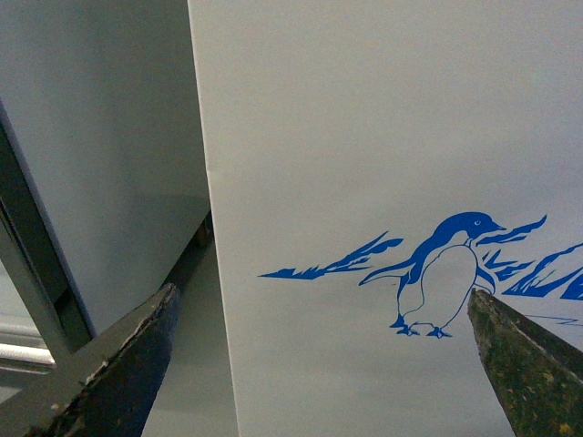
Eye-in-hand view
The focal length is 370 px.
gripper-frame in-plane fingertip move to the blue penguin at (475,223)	12.2 centimetres to the right and 5.9 centimetres down
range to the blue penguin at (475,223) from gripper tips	19.8 centimetres
